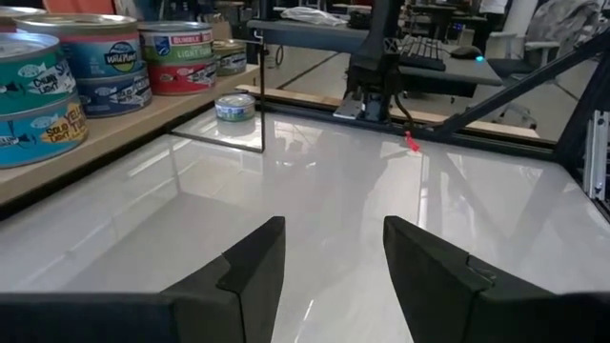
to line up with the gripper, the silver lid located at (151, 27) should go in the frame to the right.
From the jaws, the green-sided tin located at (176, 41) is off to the left as seen in the photo.
